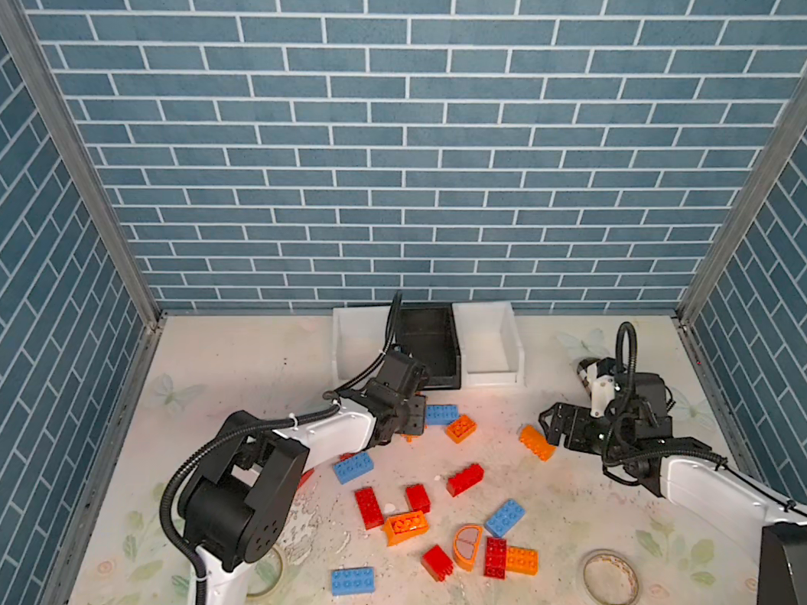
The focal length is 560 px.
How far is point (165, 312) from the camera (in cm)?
126.7
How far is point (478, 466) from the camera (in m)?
0.98
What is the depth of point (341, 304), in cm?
125.5
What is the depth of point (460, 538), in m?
0.88
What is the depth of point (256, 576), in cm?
87.6
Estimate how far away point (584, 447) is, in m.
0.84
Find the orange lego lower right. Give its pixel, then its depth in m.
(524, 560), 0.870 m
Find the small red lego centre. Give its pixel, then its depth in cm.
(416, 496), 93.4 cm
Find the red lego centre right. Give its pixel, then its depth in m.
(467, 479), 0.963 m
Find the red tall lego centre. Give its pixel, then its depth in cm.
(368, 505), 92.9 cm
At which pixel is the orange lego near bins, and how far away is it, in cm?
(460, 430), 103.0 cm
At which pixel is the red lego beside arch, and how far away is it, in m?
(495, 564), 0.869 m
